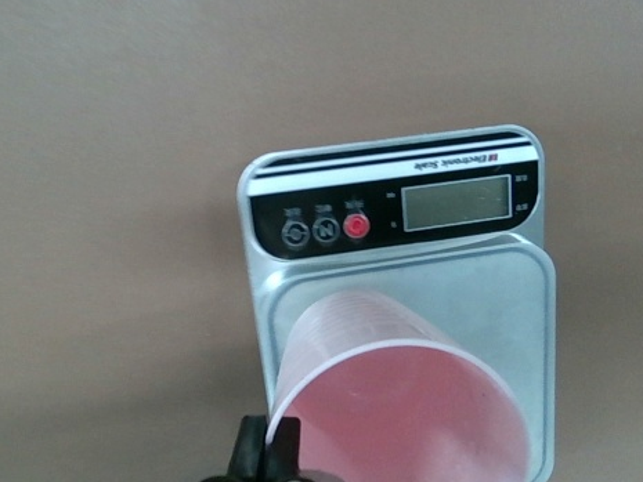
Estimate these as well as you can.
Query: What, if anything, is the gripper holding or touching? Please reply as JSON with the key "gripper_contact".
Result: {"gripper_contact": "pink cup"}
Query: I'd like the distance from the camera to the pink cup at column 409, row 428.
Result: 23.1 cm.
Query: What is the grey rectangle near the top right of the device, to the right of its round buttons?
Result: It is the scale's display screen.
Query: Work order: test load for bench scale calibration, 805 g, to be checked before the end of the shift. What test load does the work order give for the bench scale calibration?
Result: The work order gives a test load of 805 g.
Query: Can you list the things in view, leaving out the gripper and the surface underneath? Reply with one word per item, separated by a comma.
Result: scale, cup
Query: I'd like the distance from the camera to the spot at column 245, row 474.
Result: 12.7 cm.
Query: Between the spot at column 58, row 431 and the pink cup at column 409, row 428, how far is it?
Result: 18.7 cm.
